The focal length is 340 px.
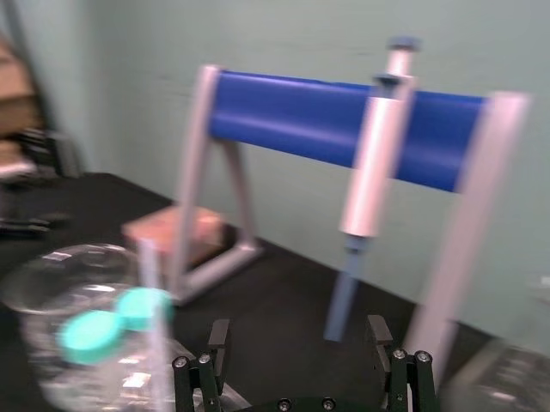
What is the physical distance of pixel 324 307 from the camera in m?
0.425

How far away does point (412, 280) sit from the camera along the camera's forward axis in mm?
726

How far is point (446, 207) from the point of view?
629mm

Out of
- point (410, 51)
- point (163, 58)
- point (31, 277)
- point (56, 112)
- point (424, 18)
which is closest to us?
point (410, 51)

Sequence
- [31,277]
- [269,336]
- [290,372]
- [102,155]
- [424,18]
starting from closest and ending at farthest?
[31,277]
[290,372]
[269,336]
[424,18]
[102,155]

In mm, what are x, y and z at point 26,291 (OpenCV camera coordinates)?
(-204, 65, 272)

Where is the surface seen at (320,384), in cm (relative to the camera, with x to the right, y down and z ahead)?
(4.1, 16.9, 32.7)

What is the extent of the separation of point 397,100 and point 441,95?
0.040 m

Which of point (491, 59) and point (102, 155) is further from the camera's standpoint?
point (102, 155)

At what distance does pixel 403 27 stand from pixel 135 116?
0.943 metres

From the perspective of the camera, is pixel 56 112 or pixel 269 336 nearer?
pixel 269 336

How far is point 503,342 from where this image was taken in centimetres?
25.9

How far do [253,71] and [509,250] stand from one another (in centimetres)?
64.6

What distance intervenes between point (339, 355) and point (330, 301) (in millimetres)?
85

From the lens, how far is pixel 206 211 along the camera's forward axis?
532 millimetres

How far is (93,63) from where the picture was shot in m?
1.246

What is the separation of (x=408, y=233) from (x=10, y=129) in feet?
5.732

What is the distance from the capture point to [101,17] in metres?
1.115

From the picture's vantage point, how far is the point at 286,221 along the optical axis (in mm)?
897

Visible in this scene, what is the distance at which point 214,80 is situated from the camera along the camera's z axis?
354 millimetres

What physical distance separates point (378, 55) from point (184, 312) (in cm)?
54.9

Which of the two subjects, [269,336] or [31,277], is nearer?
[31,277]

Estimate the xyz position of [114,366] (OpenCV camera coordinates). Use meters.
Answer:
(-0.107, 0.101, 0.219)
